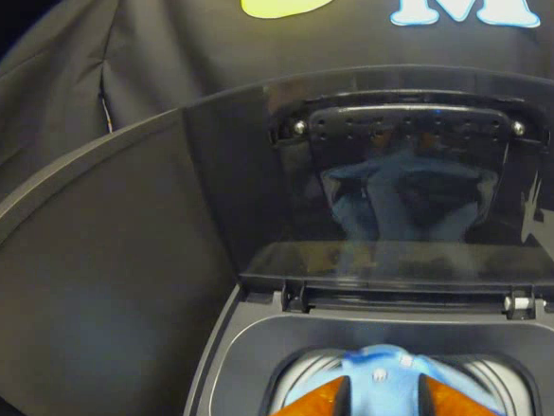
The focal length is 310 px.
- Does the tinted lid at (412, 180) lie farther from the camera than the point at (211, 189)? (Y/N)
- N.
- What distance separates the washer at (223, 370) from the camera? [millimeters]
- Around 260 millimeters.
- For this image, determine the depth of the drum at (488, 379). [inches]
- Around 7.9 inches.
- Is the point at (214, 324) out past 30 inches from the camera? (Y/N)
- N.
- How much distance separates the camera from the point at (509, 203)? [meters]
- Around 0.178 meters.
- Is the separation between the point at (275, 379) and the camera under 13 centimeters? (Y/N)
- N.
